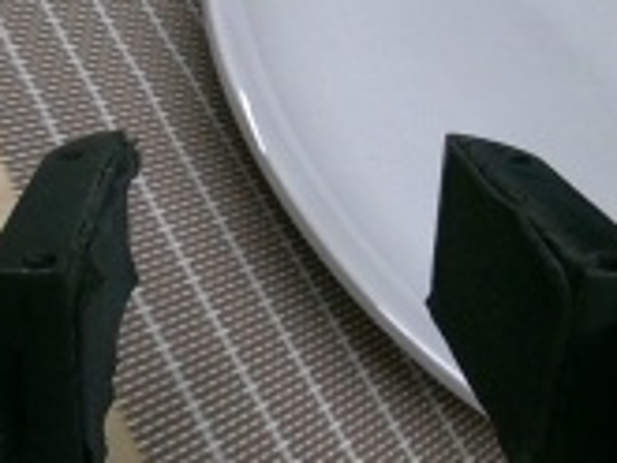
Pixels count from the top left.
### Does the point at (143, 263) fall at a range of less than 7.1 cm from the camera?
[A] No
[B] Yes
A

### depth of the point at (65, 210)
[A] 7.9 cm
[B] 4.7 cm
A

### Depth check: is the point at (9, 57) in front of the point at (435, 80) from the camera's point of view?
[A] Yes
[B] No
A

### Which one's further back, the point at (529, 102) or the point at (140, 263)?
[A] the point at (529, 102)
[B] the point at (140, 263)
A

